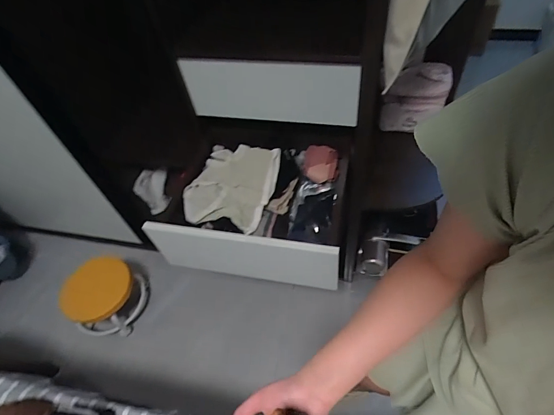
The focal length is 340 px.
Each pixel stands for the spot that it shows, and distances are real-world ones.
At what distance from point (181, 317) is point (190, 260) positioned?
739 millimetres

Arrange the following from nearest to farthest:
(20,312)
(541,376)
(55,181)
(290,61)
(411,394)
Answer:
(541,376) < (411,394) < (290,61) < (55,181) < (20,312)

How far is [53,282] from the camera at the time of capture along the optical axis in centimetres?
163.2

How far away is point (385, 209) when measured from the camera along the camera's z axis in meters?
1.009

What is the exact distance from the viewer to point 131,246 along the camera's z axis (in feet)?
5.406

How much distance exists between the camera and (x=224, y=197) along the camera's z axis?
89.6 cm

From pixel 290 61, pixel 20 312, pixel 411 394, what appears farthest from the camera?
pixel 20 312

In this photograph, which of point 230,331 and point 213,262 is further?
point 230,331

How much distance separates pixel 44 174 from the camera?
4.441 ft

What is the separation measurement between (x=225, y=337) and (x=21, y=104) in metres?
1.162

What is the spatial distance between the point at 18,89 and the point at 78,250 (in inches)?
36.32

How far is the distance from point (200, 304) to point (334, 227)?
911 mm

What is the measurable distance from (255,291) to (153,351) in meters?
0.489

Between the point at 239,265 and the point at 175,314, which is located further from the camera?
the point at 175,314

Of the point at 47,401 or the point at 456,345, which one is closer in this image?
the point at 456,345

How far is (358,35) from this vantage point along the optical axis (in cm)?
69.1

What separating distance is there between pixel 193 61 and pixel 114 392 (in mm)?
1257

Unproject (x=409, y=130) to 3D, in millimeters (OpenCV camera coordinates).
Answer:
(456, -265, 1154)

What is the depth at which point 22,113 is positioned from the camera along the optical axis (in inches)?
43.31

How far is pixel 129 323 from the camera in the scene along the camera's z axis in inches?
57.18

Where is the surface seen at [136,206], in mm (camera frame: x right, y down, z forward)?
(-599, -6, 1506)

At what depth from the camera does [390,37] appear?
0.595 metres

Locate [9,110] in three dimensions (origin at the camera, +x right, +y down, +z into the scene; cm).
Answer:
(-81.9, -29.8, 110.4)
